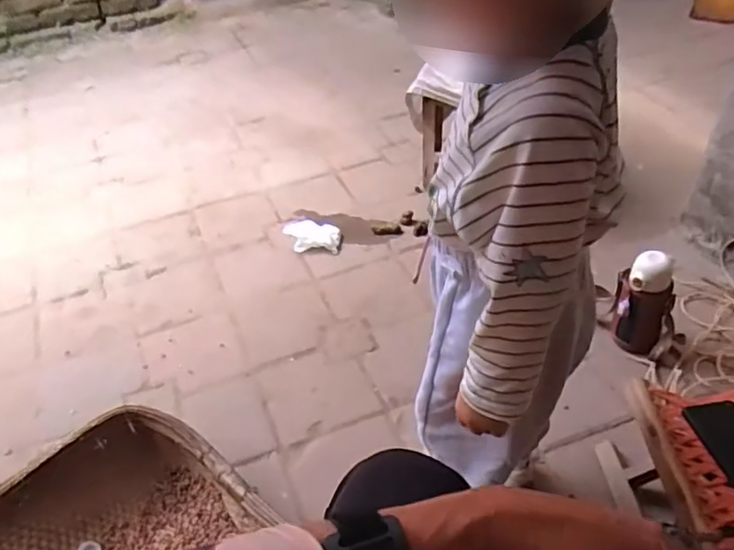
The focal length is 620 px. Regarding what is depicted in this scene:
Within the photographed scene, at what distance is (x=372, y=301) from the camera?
1381mm

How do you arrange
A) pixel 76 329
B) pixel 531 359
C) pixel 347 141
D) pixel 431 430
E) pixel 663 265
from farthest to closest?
pixel 347 141
pixel 76 329
pixel 663 265
pixel 431 430
pixel 531 359

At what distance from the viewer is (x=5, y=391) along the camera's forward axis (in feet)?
4.131

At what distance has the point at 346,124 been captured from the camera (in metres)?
1.990

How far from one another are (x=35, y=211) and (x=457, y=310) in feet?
4.999

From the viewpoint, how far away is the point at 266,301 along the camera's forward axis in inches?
54.89

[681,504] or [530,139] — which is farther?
[681,504]

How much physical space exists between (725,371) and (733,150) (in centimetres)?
47.3

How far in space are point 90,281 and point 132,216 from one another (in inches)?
11.05

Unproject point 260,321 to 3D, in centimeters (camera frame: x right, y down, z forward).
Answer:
(-23.2, 10.4, 133.6)

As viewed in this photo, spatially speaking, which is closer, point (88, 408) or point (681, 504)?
point (681, 504)

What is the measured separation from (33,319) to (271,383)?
61.3cm

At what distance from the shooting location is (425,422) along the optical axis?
0.763 metres

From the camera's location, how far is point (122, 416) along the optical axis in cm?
96.7

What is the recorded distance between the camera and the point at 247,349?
1.276m

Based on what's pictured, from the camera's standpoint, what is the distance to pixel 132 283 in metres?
1.489

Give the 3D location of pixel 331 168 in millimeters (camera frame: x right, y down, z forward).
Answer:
(-103, -304, 1828)

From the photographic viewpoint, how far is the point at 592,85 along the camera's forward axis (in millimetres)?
468

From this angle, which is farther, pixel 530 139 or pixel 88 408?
pixel 88 408

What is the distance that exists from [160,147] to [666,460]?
170.1 centimetres

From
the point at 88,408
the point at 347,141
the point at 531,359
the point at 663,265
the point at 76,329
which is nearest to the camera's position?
the point at 531,359

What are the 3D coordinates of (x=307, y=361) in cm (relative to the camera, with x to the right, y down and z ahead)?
(-12.2, 18.0, 125.8)

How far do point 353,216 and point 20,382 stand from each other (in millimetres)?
875
